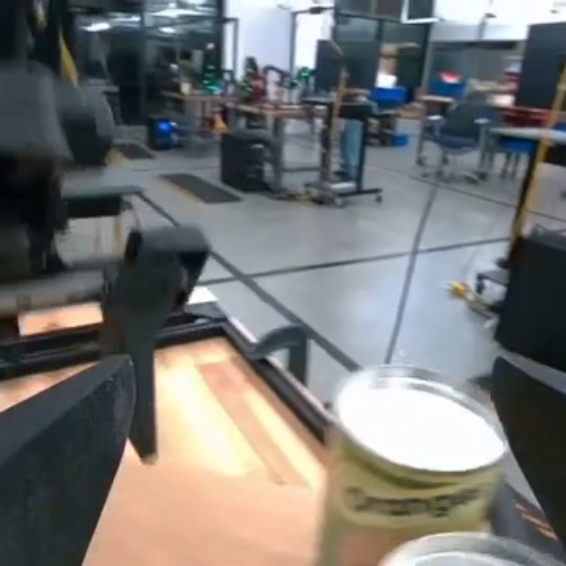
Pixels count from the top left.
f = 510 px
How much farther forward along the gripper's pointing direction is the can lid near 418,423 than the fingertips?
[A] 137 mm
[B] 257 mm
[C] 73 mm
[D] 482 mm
C
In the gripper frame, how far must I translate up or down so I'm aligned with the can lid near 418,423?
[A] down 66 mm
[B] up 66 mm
A
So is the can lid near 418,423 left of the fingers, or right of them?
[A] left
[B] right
B
